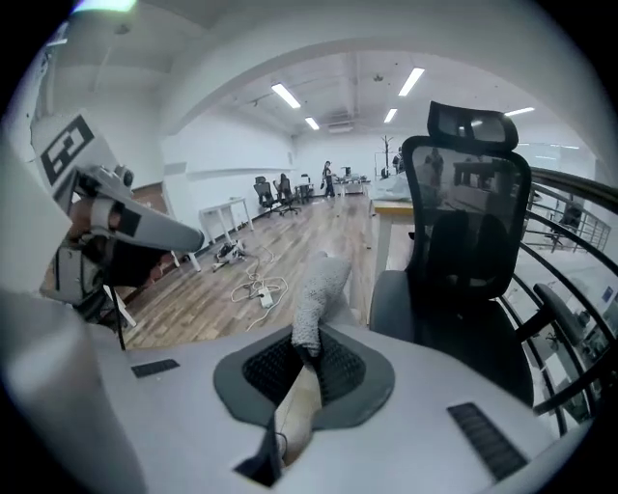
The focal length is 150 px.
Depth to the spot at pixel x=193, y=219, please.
Looks like 2.215 m.
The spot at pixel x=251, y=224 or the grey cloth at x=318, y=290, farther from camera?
The spot at pixel x=251, y=224 is more distant.
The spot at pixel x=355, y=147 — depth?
Looks like 4.691 m.
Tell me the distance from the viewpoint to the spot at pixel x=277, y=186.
Looks like 3.631 m.
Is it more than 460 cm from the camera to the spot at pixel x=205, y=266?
No
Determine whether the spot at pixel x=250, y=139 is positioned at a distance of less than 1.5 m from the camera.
No
